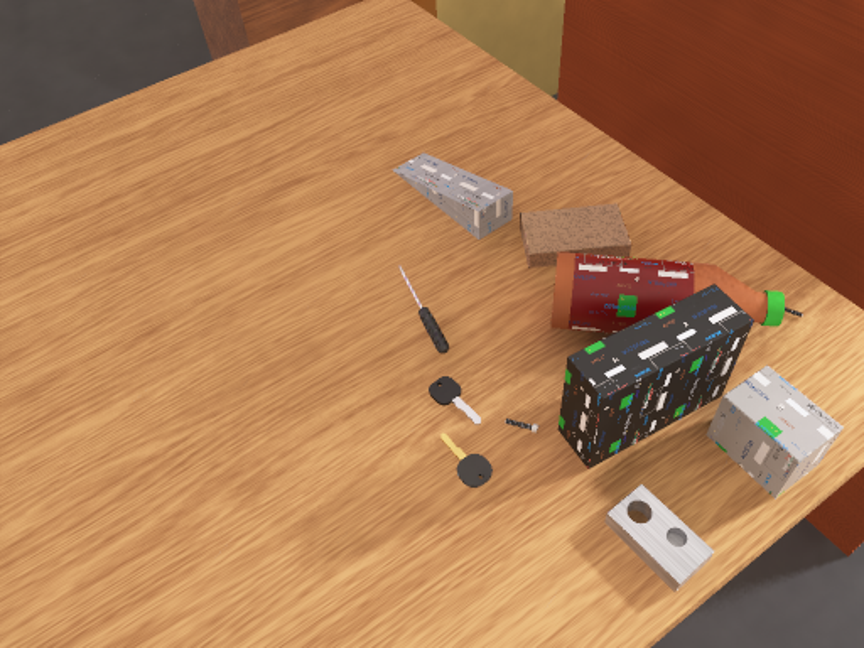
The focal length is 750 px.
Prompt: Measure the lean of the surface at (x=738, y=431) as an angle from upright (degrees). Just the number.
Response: 0

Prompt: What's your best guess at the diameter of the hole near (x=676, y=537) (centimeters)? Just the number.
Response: 1.5

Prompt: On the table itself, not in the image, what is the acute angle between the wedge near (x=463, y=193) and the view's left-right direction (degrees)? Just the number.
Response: 52

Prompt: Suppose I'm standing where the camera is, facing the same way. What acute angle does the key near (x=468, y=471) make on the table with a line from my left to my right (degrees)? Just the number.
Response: 53

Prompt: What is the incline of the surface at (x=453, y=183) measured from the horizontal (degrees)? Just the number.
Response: 15

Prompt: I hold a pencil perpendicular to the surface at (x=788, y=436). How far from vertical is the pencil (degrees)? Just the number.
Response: 1

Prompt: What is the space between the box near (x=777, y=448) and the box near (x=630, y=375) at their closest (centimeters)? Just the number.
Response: 1.8

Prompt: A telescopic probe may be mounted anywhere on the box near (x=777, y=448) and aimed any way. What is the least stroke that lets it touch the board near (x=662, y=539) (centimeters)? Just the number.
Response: 7.5

